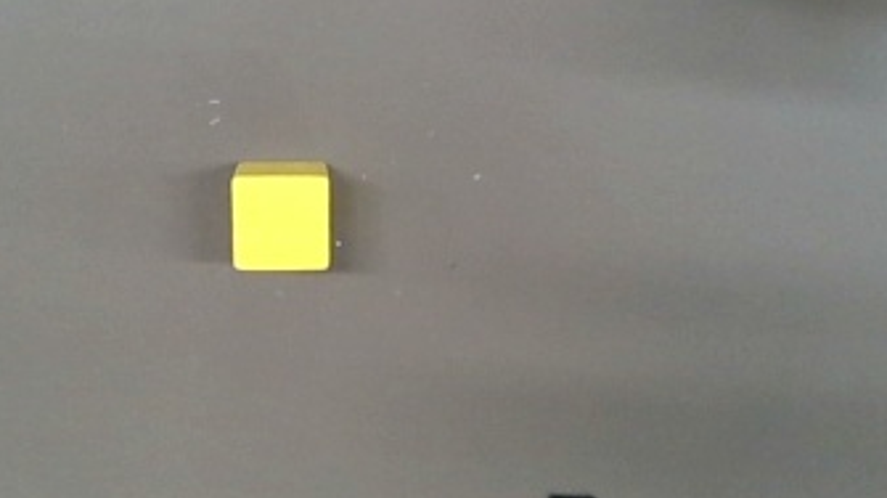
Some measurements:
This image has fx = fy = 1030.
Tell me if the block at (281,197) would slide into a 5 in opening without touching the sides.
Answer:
yep
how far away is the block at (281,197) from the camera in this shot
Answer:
roughly 52.2 cm
